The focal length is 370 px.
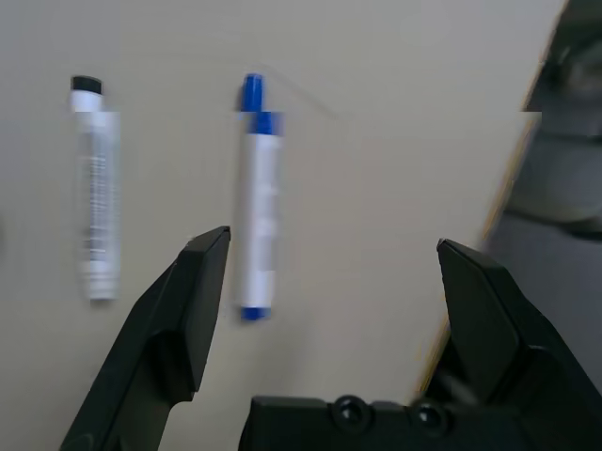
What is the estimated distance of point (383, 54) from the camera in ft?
0.699

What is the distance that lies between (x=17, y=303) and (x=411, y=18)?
0.895 ft

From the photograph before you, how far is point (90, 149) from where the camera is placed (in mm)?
198

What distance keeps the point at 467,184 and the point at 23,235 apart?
25.4 cm

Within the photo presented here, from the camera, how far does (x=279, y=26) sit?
205 mm

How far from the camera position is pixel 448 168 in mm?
224

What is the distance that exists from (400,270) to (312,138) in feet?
0.310

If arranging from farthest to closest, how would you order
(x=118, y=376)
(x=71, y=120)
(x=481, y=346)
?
(x=71, y=120) → (x=481, y=346) → (x=118, y=376)

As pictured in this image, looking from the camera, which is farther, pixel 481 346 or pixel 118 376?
pixel 481 346

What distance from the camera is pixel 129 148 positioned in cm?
20.0

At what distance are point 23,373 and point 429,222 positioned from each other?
24.7cm

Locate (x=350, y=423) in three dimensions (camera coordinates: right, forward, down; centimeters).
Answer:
(0.8, 5.8, 3.1)

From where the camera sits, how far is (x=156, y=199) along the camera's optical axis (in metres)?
0.204

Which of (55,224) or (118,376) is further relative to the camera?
(55,224)

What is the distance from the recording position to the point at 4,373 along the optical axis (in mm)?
201

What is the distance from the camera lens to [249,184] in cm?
21.0

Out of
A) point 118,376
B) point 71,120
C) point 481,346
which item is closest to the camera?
point 118,376

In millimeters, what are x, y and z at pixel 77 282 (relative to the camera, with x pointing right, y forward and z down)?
(-123, 202, 30)

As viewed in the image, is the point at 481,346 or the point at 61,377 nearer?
the point at 481,346

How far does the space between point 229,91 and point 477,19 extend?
0.153m

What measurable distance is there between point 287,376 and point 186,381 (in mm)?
145

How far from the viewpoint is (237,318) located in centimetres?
21.5

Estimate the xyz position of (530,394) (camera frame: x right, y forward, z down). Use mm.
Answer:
(49, 78, 35)
